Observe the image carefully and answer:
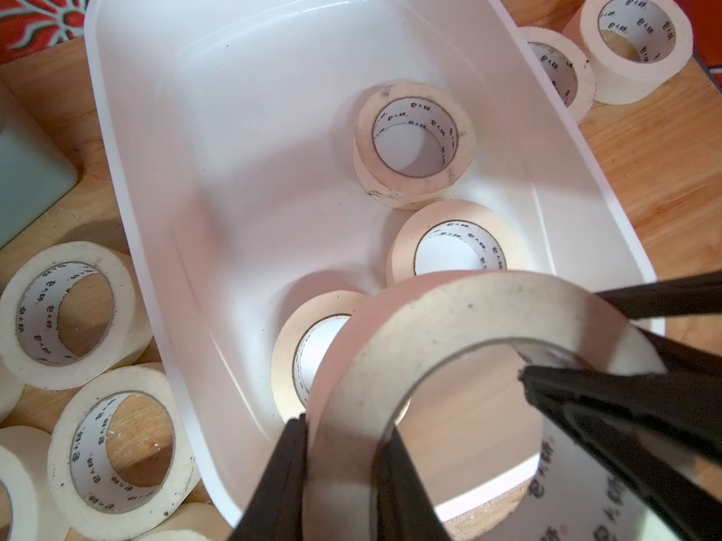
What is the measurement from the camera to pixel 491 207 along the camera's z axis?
1.043 feet

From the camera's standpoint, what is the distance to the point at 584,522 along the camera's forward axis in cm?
9.9

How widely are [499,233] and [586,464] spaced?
0.637ft

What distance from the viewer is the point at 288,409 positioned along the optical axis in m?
0.234

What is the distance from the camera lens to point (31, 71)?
0.301 m

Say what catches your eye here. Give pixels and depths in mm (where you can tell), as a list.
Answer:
- box (204, 140): 303 mm
- lifted roll (462, 300)

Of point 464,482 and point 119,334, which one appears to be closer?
point 464,482

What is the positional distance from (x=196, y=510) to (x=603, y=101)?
21.46 inches

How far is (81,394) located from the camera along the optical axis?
223 mm

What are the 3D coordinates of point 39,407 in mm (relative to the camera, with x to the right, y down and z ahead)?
(-286, 115, 249)

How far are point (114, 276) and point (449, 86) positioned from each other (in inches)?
14.54

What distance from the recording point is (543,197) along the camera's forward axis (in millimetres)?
284

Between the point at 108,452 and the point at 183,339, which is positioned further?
the point at 108,452

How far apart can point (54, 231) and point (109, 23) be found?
0.620 ft

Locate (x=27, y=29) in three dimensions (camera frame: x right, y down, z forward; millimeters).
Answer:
(-367, -248, 296)

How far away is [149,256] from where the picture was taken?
0.194 metres

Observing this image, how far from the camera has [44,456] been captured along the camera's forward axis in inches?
9.06
